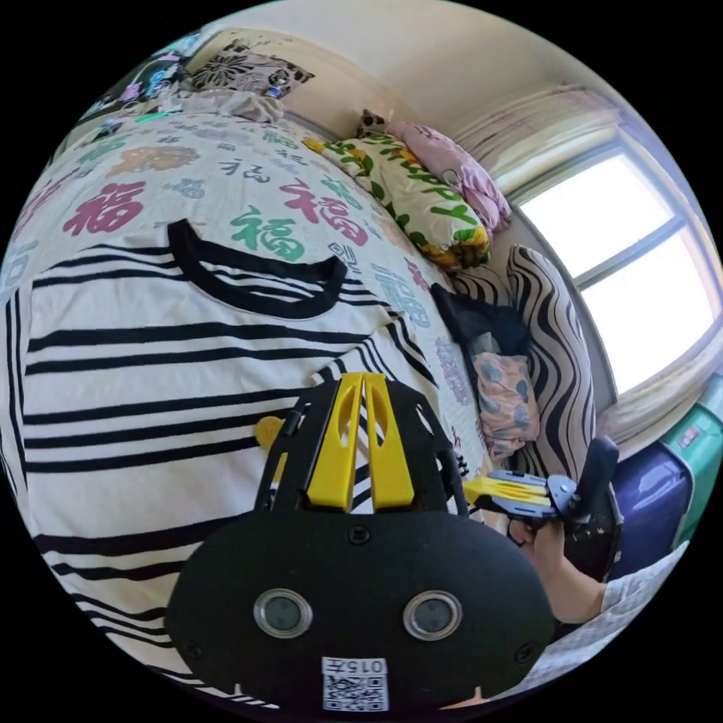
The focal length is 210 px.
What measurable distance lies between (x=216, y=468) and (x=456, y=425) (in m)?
0.358

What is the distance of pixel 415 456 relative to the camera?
73mm

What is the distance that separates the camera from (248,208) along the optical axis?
217 millimetres

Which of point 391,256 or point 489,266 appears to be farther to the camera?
point 489,266

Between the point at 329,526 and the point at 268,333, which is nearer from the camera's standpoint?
the point at 329,526

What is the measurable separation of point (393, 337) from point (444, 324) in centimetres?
28.0

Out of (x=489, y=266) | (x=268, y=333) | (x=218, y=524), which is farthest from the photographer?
(x=489, y=266)

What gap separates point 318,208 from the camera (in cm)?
33.3

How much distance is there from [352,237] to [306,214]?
0.100m

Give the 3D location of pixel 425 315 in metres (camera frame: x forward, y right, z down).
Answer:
(0.443, 0.134, -0.115)

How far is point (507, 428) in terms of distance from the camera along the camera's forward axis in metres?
0.429

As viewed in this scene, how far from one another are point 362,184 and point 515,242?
818 millimetres

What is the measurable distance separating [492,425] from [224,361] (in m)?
0.523

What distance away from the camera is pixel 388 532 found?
0.150ft

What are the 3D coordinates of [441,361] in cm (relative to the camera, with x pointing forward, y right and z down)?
(40.3, 15.3, -1.4)

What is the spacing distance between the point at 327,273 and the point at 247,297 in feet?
0.396

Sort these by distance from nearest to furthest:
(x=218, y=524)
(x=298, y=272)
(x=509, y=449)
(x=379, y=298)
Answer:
(x=218, y=524) → (x=298, y=272) → (x=379, y=298) → (x=509, y=449)

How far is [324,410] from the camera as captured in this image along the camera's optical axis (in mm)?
93

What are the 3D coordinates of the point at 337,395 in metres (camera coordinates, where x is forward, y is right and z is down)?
(0.105, -0.014, 0.013)

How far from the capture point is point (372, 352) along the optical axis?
25.3 centimetres

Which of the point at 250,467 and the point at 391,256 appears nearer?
the point at 250,467

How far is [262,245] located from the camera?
210 mm

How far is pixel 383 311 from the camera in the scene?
297mm
